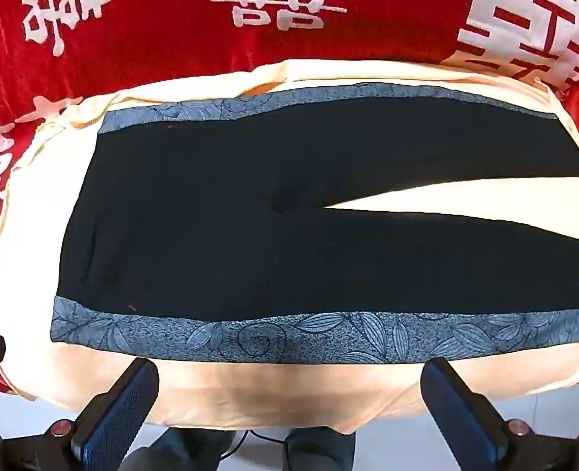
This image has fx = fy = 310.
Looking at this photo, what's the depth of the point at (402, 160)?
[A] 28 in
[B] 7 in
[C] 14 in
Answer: [C] 14 in
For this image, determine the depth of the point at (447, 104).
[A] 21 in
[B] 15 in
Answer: [B] 15 in
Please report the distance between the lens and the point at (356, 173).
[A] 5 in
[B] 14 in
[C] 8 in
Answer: [B] 14 in
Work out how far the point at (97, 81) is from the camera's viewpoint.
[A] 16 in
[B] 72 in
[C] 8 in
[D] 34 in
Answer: [A] 16 in
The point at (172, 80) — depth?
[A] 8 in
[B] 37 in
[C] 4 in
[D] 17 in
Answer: [D] 17 in
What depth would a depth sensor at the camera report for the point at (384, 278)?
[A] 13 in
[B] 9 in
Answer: [A] 13 in
